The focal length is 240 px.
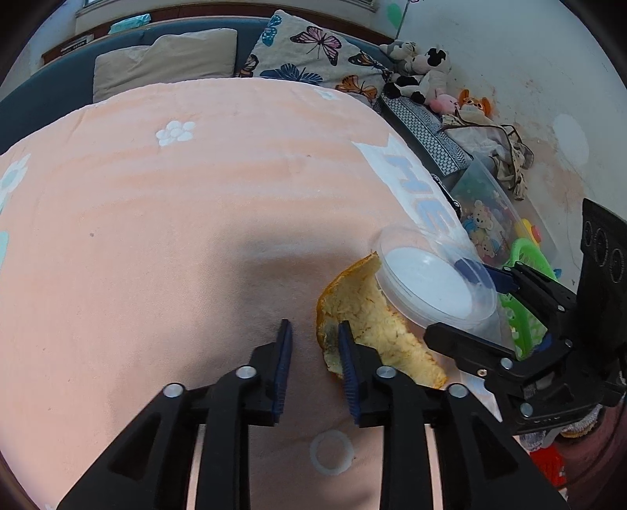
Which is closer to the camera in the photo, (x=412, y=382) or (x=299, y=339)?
(x=412, y=382)

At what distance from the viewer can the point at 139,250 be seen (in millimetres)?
118

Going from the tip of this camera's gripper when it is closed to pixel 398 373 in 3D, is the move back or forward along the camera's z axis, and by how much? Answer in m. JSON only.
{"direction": "back", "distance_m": 0.054}

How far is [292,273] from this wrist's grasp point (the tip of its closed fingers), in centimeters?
3.5

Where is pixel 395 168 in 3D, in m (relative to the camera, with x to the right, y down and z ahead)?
(0.090, -0.107, 0.237)

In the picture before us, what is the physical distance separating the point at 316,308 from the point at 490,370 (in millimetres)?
101

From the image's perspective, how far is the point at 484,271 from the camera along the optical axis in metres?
0.16

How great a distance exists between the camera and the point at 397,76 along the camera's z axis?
84.3cm

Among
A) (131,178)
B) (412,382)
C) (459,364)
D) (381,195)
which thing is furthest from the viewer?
(381,195)

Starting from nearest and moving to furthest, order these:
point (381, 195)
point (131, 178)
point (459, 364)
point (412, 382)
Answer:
point (412, 382), point (459, 364), point (131, 178), point (381, 195)

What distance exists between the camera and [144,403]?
0.273 feet

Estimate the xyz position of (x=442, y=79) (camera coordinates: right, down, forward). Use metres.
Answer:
(0.583, -0.843, 0.719)

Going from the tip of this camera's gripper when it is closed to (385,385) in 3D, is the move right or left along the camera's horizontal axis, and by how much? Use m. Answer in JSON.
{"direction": "right", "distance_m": 0.025}

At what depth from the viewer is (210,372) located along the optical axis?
0.10 meters

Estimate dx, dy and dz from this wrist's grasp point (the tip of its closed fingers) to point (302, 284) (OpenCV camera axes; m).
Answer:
(-0.006, -0.025, 0.010)

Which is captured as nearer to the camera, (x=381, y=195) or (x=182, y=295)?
(x=182, y=295)

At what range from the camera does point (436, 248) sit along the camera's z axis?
0.20 m

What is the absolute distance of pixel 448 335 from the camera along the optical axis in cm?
10.7

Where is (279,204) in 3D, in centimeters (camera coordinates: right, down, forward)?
(-2.3, -4.3, 16.3)

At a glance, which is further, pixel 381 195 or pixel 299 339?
pixel 381 195

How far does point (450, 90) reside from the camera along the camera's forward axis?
2.426ft

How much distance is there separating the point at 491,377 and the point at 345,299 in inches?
3.53

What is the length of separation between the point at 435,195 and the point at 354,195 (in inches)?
4.69

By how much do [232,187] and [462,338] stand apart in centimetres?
17.2

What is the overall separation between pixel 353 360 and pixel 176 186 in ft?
0.52

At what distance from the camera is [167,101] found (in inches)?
7.51

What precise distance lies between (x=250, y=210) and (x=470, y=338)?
0.15 metres
